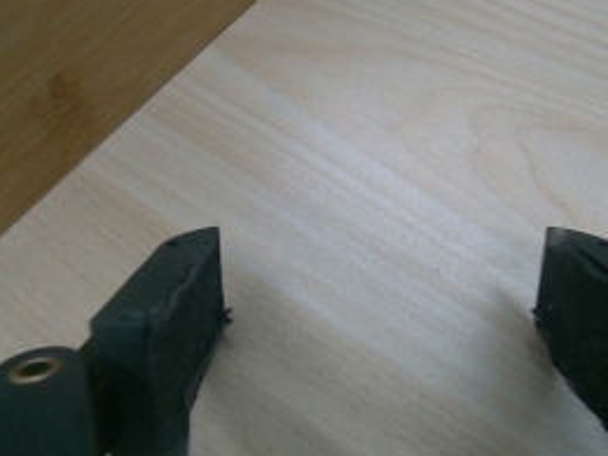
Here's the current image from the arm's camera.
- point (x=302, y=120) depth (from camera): 13.2 centimeters
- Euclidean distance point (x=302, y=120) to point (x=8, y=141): 6.6 centimeters
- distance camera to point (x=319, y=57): 14.2 centimeters
